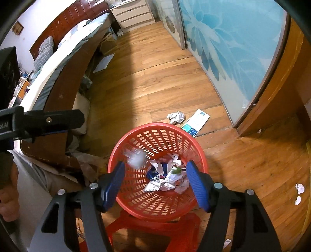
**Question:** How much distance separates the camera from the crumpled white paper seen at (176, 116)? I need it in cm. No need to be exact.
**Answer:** 57 centimetres or so.

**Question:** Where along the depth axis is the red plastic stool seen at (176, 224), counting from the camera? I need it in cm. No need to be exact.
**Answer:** 35 centimetres or so.

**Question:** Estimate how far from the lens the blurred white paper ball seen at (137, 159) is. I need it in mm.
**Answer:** About 429 millimetres.

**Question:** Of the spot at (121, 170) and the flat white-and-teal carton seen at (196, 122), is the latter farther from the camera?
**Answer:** Yes.

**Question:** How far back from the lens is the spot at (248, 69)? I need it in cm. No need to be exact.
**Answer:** Approximately 25 centimetres.

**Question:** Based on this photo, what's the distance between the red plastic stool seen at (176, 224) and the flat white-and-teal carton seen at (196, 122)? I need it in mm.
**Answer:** They're about 469 millimetres apart.

